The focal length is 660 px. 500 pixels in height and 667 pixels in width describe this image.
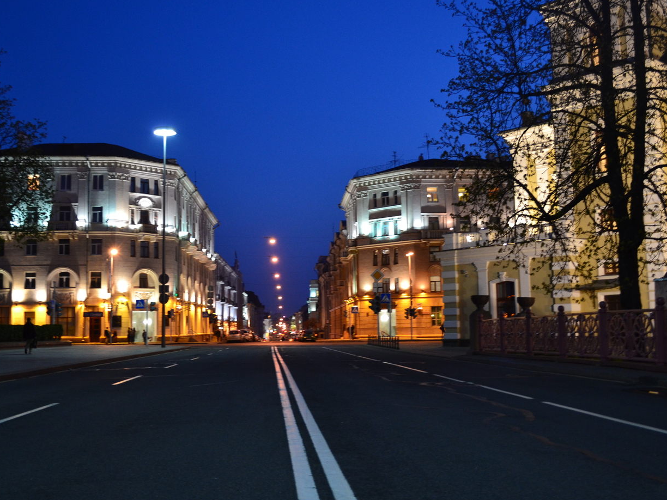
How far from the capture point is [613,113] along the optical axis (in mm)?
19169

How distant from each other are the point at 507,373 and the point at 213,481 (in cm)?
1318

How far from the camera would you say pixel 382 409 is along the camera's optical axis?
977 centimetres

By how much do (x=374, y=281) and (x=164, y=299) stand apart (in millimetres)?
38099

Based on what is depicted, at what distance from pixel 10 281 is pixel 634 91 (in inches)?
2606

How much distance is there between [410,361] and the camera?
970 inches

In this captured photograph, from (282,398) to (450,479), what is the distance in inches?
246

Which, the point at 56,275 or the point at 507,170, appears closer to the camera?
the point at 507,170

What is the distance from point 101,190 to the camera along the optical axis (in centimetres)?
7046

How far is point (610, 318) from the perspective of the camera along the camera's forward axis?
1810cm

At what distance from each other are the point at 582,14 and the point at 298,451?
1929cm

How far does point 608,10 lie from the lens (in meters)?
20.2

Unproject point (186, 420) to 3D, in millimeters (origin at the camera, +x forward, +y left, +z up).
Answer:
(8990, 2010, -2322)

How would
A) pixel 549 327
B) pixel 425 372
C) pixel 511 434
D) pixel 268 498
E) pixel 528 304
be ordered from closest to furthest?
pixel 268 498 → pixel 511 434 → pixel 425 372 → pixel 549 327 → pixel 528 304

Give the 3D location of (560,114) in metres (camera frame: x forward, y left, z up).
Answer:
(22.88, -7.84, 4.69)

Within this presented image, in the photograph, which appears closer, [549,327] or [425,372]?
[425,372]

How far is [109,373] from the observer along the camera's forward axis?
19185mm

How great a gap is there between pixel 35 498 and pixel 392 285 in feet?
243

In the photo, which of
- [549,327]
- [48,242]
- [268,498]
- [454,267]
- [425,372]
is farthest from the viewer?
[48,242]

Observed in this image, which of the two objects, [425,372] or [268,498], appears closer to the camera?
[268,498]

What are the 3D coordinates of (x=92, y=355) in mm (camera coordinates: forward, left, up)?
(30597, 11195, -4907)

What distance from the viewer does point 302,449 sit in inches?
267

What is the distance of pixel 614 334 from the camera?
703 inches
